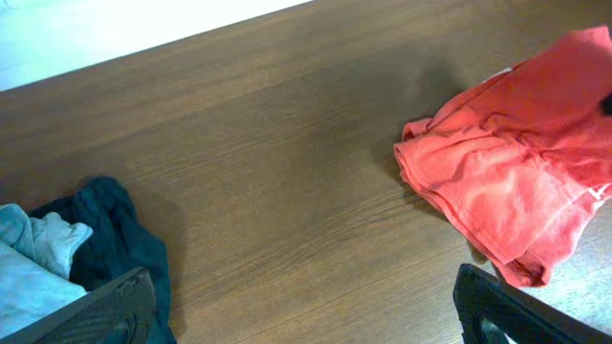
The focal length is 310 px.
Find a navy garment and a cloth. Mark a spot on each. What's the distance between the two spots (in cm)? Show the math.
Navy garment: at (121, 247), depth: about 38.2 cm
Cloth: at (504, 161), depth: about 43.3 cm
Offset in the image plane: about 51.8 cm
Depth offset = 43.3 - 38.2 = 5.1 cm
Straight-line distance = sqrt(offset in the image plane^2 + depth offset^2) = sqrt(51.8^2 + 5.1^2) = 52.1 cm
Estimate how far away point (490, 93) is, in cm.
44.1
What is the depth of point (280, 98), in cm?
49.7
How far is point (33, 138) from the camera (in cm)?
46.4
